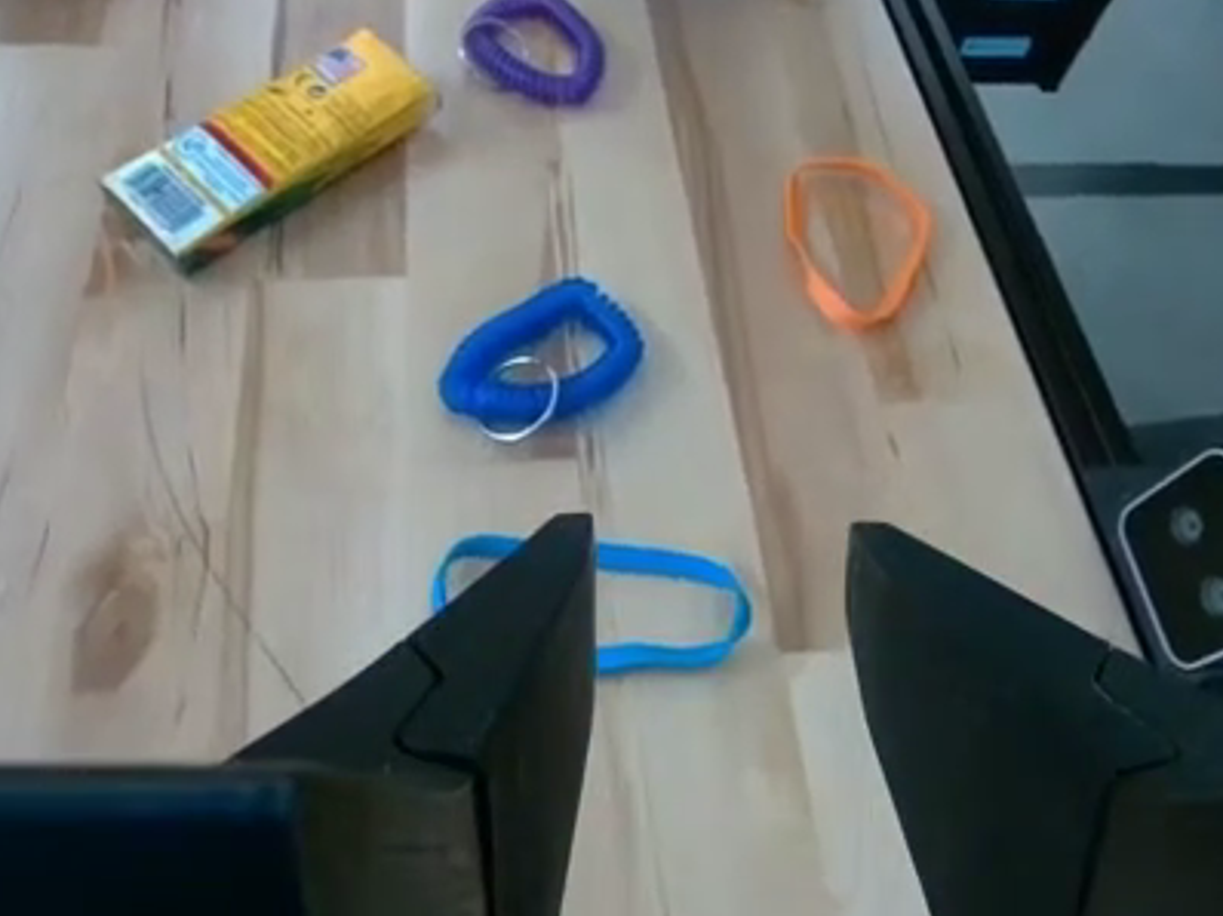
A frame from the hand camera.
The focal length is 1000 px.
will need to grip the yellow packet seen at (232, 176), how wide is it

3.6 centimeters

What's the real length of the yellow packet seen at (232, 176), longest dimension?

9.5 centimeters

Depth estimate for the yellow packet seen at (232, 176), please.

28.6 centimeters

